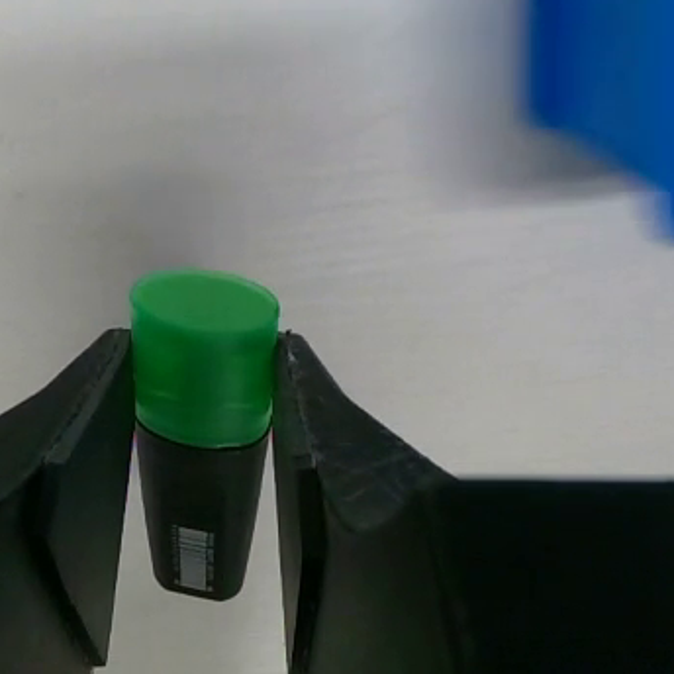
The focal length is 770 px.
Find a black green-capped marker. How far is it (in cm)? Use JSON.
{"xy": [204, 324], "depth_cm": 13.2}
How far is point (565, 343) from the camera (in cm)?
26.4
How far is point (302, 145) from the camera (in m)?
0.233
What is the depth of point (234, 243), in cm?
24.5
